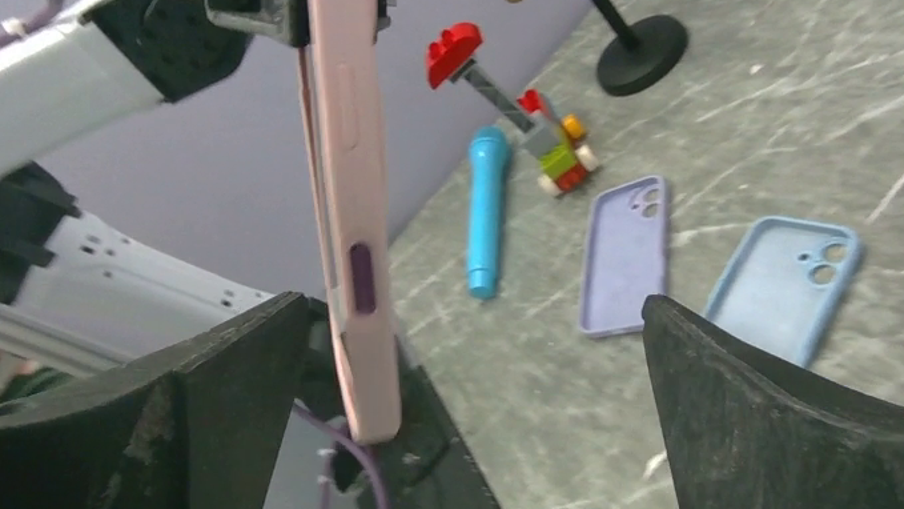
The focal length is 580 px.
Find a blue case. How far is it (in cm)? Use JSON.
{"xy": [796, 259], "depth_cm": 40.1}
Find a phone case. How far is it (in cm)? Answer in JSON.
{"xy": [627, 261], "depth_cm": 50.3}
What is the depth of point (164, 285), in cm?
44.1
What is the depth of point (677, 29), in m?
0.62
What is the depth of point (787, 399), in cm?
8.0
